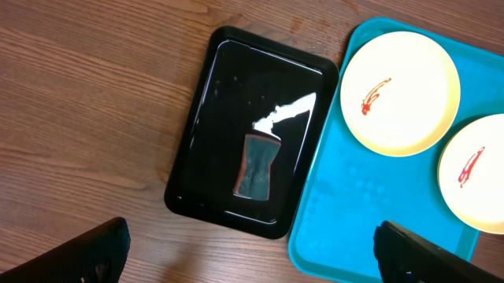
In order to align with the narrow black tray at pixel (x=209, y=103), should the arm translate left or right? left
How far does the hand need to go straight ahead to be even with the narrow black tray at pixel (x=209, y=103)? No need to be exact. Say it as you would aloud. twelve inches
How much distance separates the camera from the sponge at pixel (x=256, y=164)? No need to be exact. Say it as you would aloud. sixteen inches
